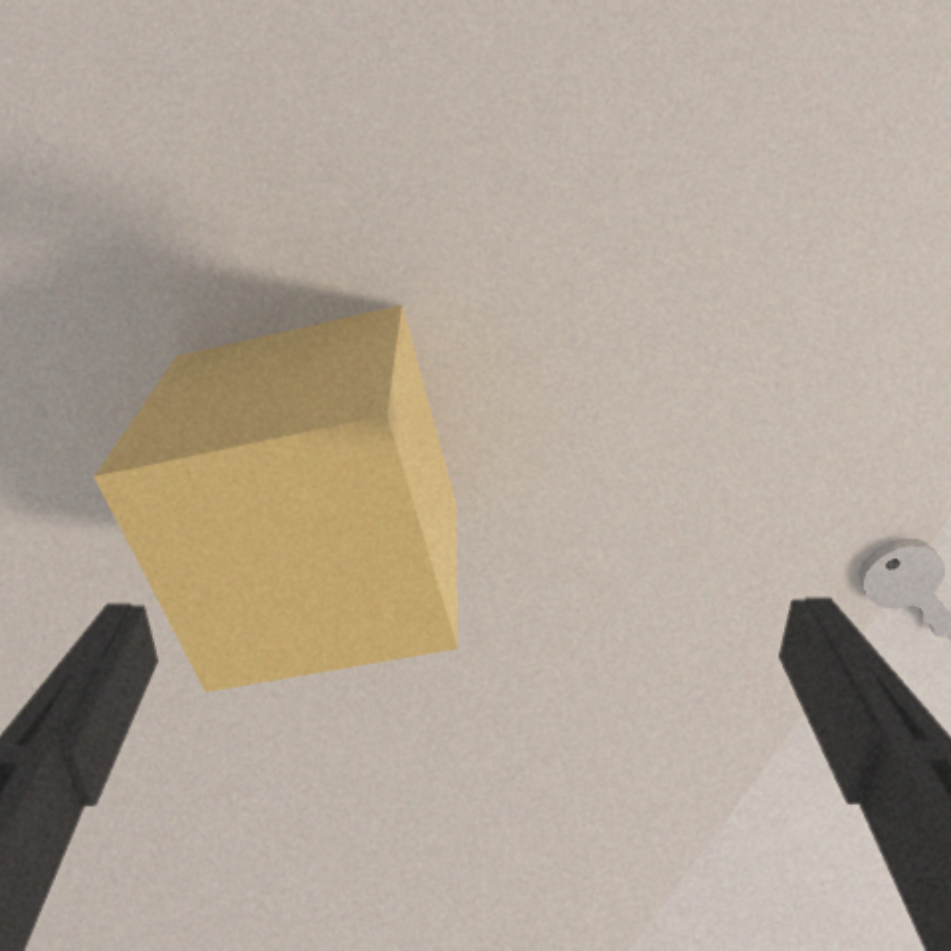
**Give me the fingertip distance to the cube at pixel (x=292, y=504). Measure in inches. Roughly is fine.**
2 inches

**Determine which is closer to the fingertips between the point at (x=809, y=276) and the key at pixel (x=908, y=583).**
the point at (x=809, y=276)

**In order to align with the point at (x=601, y=161), should the arm translate left or right?**
right

**Please estimate how far the point at (x=601, y=161) lies ahead of the gripper tips along its pointing axis. Measure in inches. Roughly is fine.**
4 inches

